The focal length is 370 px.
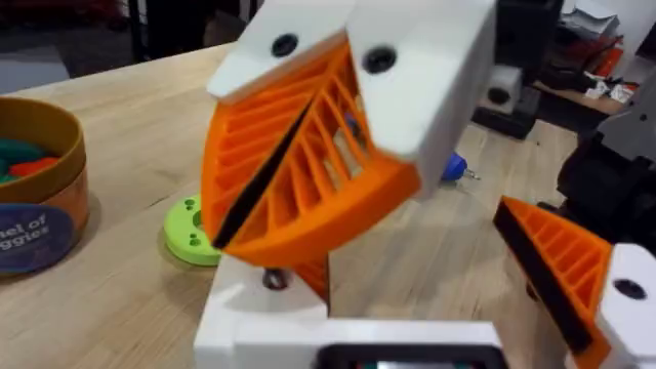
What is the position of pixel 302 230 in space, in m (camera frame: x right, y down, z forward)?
(-0.007, 0.014, 0.121)

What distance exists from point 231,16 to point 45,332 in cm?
241.1

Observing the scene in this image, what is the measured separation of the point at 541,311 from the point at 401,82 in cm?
36.1

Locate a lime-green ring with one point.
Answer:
[190,231]

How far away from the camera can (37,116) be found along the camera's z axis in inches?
13.21

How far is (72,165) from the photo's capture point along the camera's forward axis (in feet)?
0.949

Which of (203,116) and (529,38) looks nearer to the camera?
(529,38)

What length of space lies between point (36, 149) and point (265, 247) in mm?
337

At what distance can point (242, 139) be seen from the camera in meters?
0.155

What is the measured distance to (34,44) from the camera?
2.280m

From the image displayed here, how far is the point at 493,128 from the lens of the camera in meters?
0.750

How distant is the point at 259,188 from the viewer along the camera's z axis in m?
0.140

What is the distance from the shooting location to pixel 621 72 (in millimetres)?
1826

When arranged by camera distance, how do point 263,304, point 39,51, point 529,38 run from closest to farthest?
1. point 263,304
2. point 529,38
3. point 39,51

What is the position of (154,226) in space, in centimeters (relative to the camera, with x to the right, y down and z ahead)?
(-17.1, 3.8, 37.3)

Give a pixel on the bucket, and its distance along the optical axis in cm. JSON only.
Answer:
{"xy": [42, 195], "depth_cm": 27.0}

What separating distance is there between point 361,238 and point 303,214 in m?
0.301

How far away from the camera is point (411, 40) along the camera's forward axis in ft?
0.414

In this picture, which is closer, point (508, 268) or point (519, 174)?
point (508, 268)
